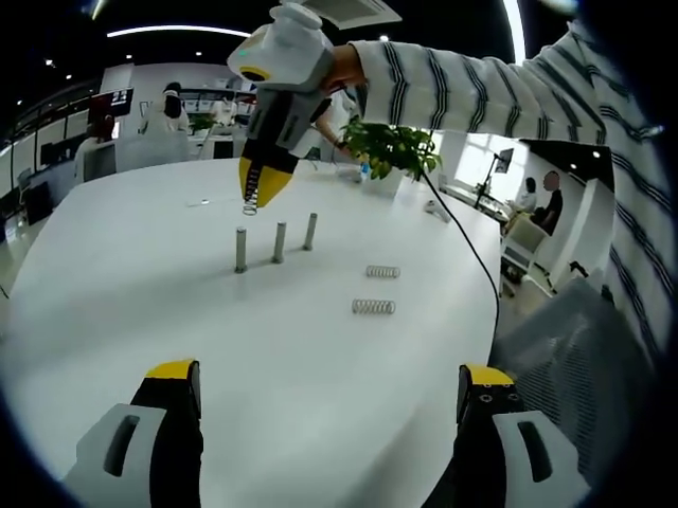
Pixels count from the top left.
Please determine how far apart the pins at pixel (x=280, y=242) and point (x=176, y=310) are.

15.7 cm

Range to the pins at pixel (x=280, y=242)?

28.8 cm

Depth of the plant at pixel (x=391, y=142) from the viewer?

70.2 cm

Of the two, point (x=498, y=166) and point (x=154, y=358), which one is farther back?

point (x=498, y=166)

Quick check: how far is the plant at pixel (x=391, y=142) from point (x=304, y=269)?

64.4 cm

